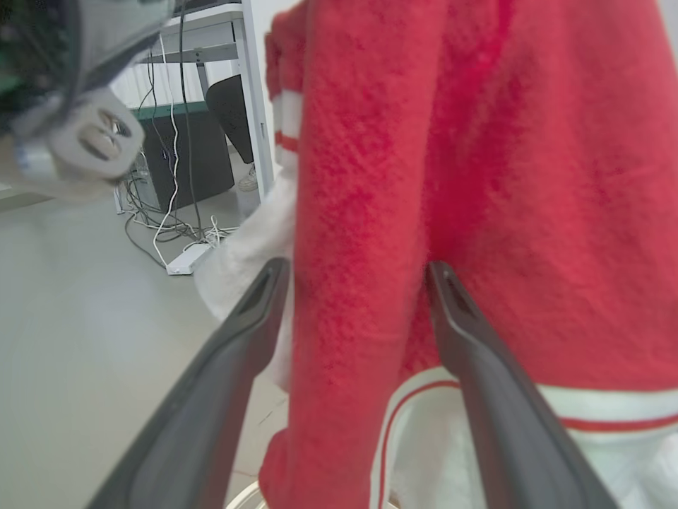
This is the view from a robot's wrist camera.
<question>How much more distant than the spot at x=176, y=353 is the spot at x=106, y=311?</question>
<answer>188 millimeters</answer>
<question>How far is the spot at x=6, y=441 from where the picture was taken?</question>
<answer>677 millimeters</answer>
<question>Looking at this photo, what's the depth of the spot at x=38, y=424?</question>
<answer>709 millimeters</answer>
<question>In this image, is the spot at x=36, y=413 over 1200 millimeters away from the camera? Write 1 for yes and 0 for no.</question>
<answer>0</answer>
